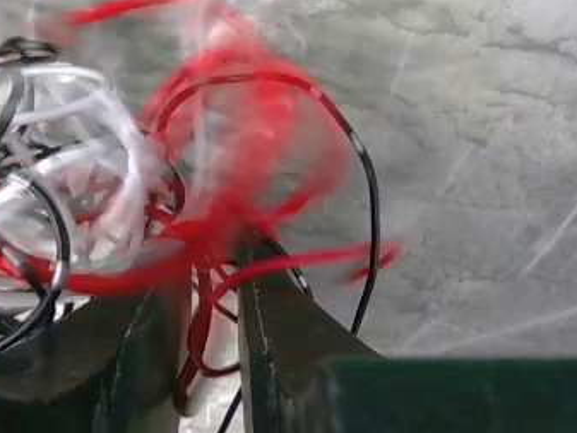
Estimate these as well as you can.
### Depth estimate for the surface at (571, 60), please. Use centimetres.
11.6 cm, roughly.

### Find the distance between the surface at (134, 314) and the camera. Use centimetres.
I'd say 9.3 cm.

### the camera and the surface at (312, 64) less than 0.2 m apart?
yes

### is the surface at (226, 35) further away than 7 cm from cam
yes

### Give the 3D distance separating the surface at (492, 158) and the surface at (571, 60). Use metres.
Roughly 0.022 m in a straight line.

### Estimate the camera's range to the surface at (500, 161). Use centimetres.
That's 12.8 cm.

